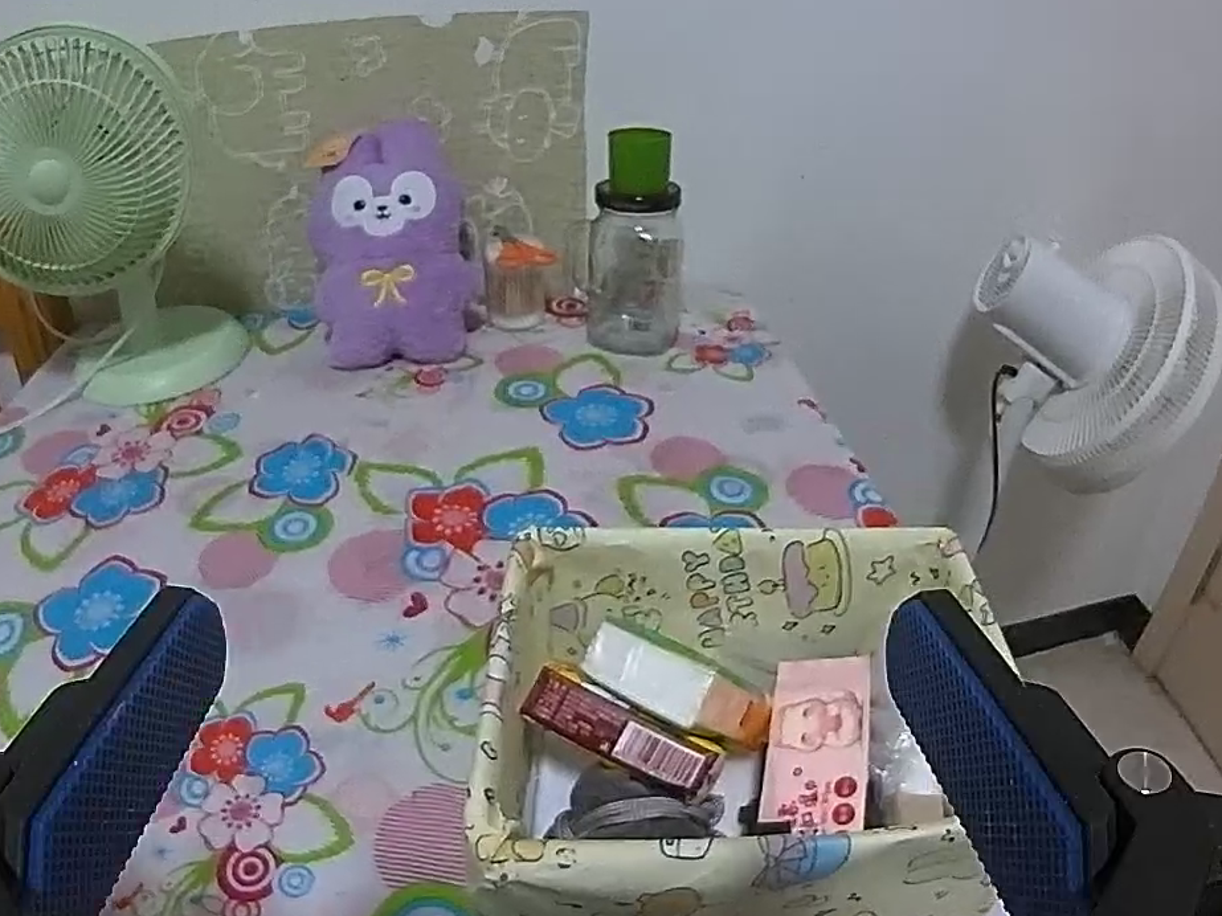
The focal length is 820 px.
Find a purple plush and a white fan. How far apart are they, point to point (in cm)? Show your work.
Purple plush: at (395, 274), depth ≈ 66.0 cm
White fan: at (1123, 339), depth ≈ 66.7 cm
Difference in the image plane ≈ 69.7 cm
Depth difference = 66.7 - 66.0 = 0.7 cm
Straight-line distance = sqrt(difference in the image plane^2 + depth difference^2) = sqrt(69.7^2 + 0.7^2) = 69.7 cm
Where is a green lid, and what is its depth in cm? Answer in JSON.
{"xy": [637, 148], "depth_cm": 62.8}
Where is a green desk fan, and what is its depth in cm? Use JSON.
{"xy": [64, 154], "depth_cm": 48.9}
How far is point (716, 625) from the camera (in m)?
0.34
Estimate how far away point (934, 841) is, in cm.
19.6
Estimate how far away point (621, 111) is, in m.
0.74
